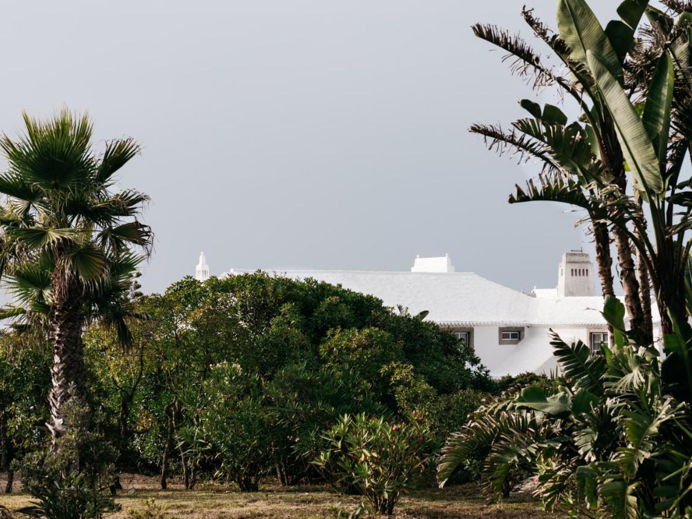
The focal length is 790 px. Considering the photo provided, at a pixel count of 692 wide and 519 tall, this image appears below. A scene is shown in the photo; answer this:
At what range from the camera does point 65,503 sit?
32.7ft

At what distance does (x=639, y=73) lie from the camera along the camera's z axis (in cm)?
1182

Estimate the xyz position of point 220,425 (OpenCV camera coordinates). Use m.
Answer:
(-2.23, 2.94, 14.10)

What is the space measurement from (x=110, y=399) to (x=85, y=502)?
29.4 feet

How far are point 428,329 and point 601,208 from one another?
11.3 m

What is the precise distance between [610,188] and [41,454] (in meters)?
8.36

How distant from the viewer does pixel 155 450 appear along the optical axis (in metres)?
17.7

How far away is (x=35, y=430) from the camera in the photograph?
18.6 m

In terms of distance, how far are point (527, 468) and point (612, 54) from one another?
6636mm

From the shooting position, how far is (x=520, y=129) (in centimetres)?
1158

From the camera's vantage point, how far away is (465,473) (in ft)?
55.5

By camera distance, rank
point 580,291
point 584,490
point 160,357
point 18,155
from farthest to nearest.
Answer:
1. point 580,291
2. point 160,357
3. point 18,155
4. point 584,490

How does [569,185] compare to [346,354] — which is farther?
[346,354]

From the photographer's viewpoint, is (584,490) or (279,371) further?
(279,371)

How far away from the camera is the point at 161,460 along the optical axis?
1829 cm

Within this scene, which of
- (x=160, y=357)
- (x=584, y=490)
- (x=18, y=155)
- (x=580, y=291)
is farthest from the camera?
(x=580, y=291)

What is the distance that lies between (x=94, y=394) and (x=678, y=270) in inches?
527

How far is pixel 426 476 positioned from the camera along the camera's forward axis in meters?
16.3

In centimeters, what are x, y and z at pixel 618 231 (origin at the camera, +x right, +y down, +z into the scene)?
(388, -40, 1135)

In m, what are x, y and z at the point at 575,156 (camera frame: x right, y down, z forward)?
(3.24, -1.46, 11.26)

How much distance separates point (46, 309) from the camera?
1499 cm

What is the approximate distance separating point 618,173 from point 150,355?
10262 millimetres

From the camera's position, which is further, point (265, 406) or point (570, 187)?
point (265, 406)
